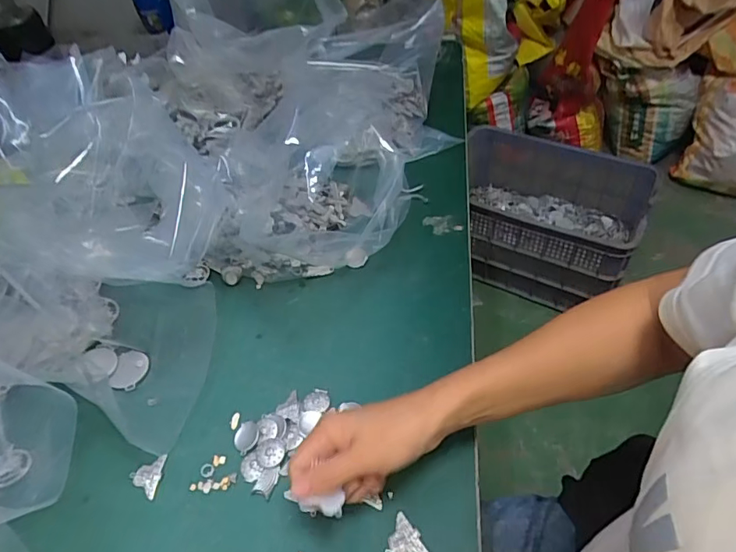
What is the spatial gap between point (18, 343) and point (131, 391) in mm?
122

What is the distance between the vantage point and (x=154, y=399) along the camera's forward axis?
469 mm

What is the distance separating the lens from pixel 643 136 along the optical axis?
172.8cm

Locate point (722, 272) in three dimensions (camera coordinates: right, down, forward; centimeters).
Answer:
(20.9, -0.2, 29.9)

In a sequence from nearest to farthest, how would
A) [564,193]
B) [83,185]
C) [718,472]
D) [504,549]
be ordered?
[718,472] → [504,549] → [83,185] → [564,193]

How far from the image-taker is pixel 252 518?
0.393 metres

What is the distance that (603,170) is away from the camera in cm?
138.9

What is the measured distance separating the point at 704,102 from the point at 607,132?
0.292 meters

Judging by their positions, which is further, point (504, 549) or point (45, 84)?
point (45, 84)

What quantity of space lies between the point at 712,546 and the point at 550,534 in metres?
0.302

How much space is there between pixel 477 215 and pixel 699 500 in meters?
1.163

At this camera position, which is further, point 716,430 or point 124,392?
point 124,392

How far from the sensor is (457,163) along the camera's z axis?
717 mm

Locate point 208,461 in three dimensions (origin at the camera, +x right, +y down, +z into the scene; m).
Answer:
(-0.134, 0.156, 0.425)

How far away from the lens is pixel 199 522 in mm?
394

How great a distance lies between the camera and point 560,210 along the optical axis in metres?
1.477

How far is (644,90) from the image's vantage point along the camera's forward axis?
1677mm

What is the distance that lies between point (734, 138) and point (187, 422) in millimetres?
1784

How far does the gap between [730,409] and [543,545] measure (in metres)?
0.300

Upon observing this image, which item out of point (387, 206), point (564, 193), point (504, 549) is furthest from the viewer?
point (564, 193)

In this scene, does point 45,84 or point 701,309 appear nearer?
point 701,309

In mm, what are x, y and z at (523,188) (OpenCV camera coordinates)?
(480, -271, 1560)

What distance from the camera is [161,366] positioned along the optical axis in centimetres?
49.1
